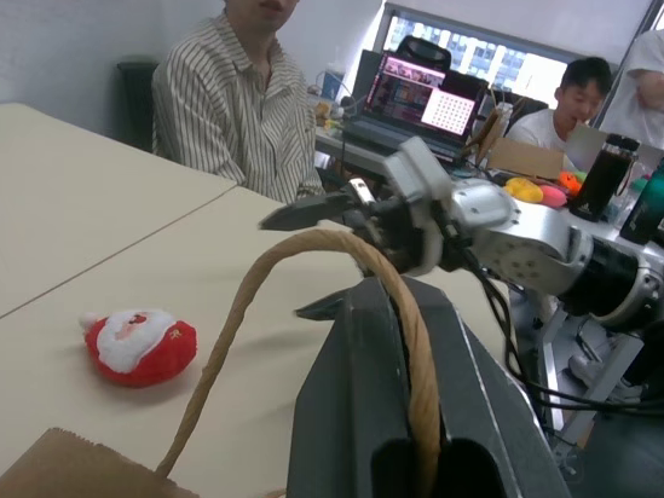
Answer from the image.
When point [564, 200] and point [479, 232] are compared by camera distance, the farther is point [564, 200].
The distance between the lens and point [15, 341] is 0.33 meters.
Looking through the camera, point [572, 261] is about 0.35 meters away.
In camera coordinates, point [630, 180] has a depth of 1.12 meters.
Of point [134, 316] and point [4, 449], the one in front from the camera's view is point [4, 449].
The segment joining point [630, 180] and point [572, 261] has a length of 0.95 meters.
